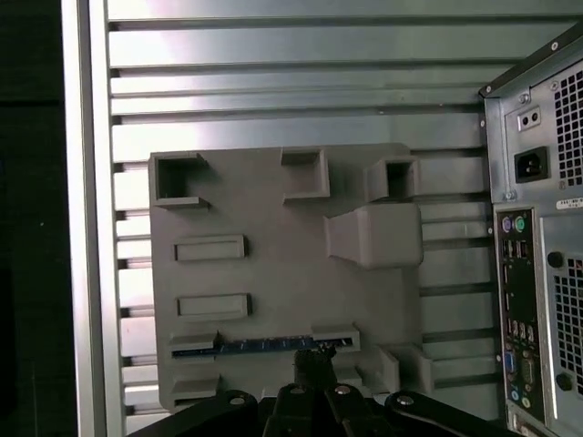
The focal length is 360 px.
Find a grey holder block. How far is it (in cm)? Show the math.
Pixel: (377, 236)
Edge pixels: (371, 205), (375, 268)
Size in pixels = √((375 - 371)² + (268 - 205)²) = 63 px
Physical size ≈ 2.8 cm
Depth = focal length · physical size / size in pixels = 360 · 2.8 / 63 = 16.0 cm
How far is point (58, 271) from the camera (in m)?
1.060
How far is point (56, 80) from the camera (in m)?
1.081
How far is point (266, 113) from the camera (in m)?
0.305
